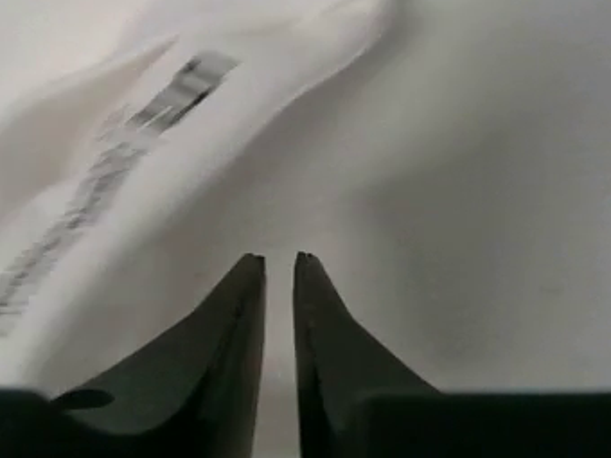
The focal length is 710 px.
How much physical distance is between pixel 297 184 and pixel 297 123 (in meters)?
0.018

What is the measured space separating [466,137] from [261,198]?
0.060 m

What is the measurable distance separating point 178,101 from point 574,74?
0.343 ft

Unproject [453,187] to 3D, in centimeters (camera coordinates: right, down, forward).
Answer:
(4.1, -1.2, 19.6)

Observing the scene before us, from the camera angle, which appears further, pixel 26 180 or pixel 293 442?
pixel 293 442

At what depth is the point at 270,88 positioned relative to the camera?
18.7cm

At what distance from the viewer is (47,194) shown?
0.205 m

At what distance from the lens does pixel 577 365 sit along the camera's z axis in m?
0.213

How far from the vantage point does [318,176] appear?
19.8cm

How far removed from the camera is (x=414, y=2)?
17.7 cm

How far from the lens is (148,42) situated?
187mm

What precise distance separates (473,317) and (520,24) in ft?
0.280

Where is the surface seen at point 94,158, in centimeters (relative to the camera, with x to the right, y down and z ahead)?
(-6.0, -2.0, 19.8)

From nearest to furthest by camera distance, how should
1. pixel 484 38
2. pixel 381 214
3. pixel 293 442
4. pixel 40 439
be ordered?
pixel 40 439 → pixel 484 38 → pixel 381 214 → pixel 293 442

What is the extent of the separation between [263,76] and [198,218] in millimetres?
47

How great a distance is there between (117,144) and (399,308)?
0.095 m

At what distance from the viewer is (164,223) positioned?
0.678 ft

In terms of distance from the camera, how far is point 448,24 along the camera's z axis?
17.9 cm

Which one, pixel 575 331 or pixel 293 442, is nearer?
pixel 575 331

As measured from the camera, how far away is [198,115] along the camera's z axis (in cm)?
18.9

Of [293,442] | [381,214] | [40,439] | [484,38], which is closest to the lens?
[40,439]

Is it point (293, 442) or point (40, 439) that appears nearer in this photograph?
point (40, 439)

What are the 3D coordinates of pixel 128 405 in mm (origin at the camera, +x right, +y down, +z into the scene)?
(-18, 18, 74)
